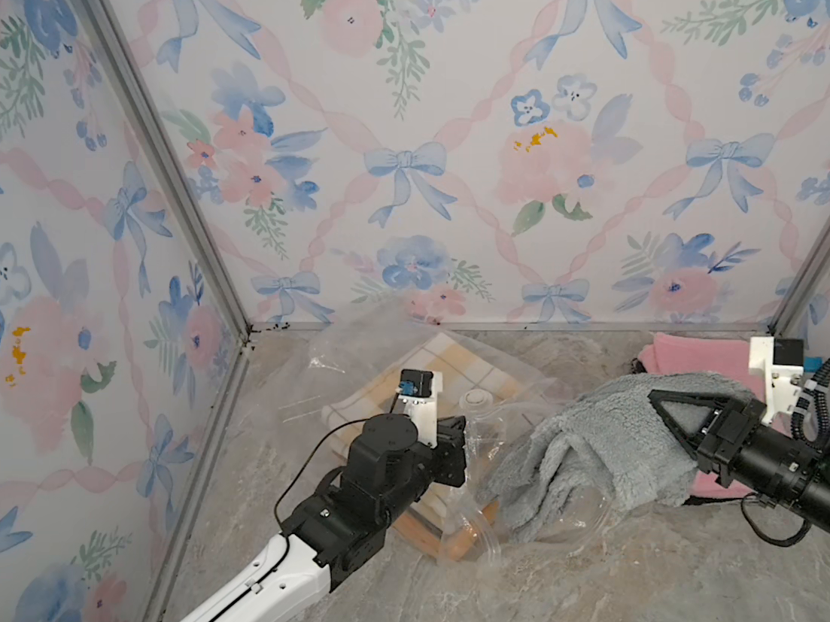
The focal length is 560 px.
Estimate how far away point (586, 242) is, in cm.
111.7
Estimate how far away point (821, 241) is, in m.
1.084
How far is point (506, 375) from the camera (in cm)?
99.5
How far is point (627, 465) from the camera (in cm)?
51.3
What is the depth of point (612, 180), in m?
1.017
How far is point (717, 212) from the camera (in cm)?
105.9
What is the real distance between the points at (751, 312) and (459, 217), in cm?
68.9
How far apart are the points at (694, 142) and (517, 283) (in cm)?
42.0
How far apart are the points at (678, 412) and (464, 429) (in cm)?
30.8
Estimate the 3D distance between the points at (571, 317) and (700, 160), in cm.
41.1
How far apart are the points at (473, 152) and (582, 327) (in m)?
0.472
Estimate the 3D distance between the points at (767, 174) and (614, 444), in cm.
75.0
